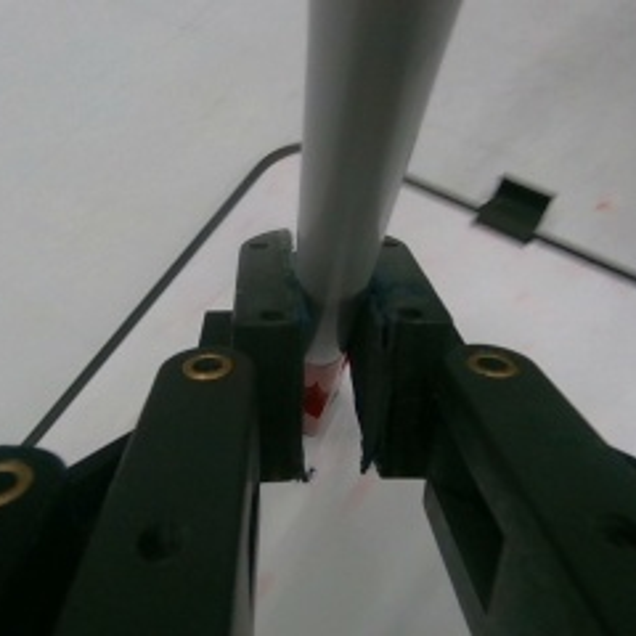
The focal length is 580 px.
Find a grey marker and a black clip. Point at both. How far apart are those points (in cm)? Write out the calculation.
Grey marker: pixel (369, 147), depth ≈ 6.5 cm
Black clip: pixel (515, 208), depth ≈ 16.4 cm
Offset across the image ≈ 5.7 cm
Depth offset = 16.4 - 6.5 = 9.9 cm
Straight-line distance = sqrt(offset across the image^2 + depth offset^2) = sqrt(5.7^2 + 9.9^2) = 11.4 cm
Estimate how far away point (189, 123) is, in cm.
19.3
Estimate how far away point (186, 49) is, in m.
0.210
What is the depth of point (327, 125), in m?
0.065
